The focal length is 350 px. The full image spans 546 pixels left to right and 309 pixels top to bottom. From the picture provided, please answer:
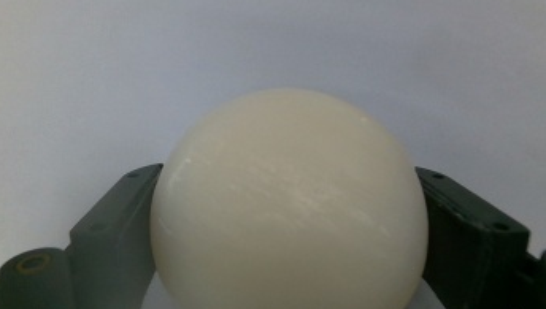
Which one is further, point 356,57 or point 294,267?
point 356,57

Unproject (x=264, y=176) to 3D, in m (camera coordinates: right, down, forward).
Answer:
(-0.002, 0.004, 0.067)

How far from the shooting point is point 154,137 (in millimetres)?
122

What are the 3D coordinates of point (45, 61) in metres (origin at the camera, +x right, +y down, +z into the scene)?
(-0.092, -0.038, 0.134)

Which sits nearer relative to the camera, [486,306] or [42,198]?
[486,306]

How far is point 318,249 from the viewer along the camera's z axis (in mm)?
63

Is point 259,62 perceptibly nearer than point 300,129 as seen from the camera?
No

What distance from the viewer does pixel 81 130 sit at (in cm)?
12.4

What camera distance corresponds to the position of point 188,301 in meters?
0.066

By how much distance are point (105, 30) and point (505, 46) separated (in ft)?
0.500

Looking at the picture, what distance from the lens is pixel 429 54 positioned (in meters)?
0.130

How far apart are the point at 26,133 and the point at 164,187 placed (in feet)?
0.293

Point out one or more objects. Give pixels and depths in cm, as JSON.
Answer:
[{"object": "cream ball", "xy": [289, 219], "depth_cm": 6.4}]

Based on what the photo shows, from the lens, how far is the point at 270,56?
13.2 centimetres

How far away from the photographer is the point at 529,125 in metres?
0.120

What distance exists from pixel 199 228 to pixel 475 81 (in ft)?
0.368

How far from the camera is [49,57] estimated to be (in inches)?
5.29

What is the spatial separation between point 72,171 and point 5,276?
0.225 ft
